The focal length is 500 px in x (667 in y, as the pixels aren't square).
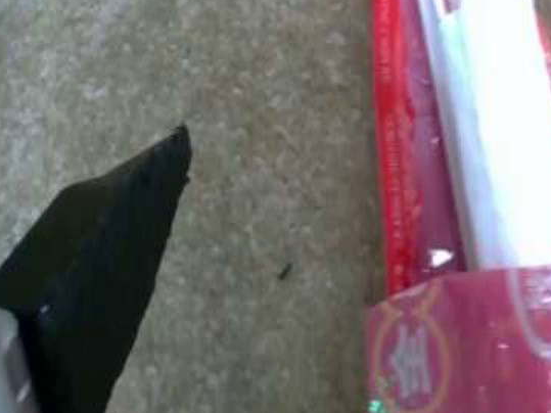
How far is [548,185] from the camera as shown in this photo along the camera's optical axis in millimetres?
95

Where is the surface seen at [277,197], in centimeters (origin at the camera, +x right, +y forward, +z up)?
(0.1, 15.1, 0.2)

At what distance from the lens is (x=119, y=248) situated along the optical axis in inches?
3.85

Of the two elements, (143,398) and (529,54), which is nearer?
(529,54)

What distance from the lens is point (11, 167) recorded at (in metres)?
0.191

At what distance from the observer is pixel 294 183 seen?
150 millimetres

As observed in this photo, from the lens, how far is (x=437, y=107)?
0.115m

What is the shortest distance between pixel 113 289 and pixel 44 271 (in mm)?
15

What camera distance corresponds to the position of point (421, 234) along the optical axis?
4.54 inches

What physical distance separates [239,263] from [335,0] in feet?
0.228

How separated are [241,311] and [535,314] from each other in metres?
0.084

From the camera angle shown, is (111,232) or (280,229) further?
(280,229)

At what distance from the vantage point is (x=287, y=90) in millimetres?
157

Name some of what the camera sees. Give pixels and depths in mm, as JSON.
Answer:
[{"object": "wrapper", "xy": [473, 190], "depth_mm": 102}]

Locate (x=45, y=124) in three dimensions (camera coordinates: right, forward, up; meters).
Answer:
(-0.081, 0.189, 0.023)

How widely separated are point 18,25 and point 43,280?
0.150 metres

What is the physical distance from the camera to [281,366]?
14.2 cm

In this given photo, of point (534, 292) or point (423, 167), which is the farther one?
point (423, 167)
